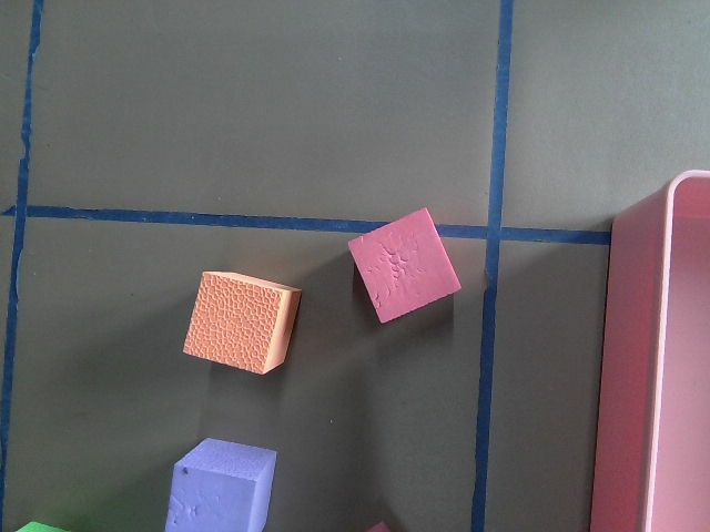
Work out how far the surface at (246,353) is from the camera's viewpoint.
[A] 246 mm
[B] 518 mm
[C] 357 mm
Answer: [C]
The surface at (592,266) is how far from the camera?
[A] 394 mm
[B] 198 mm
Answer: [A]
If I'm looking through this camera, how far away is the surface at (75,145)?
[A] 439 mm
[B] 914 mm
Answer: [A]
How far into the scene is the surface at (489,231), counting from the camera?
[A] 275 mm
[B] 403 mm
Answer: [B]
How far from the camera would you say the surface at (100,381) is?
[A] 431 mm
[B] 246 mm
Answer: [A]
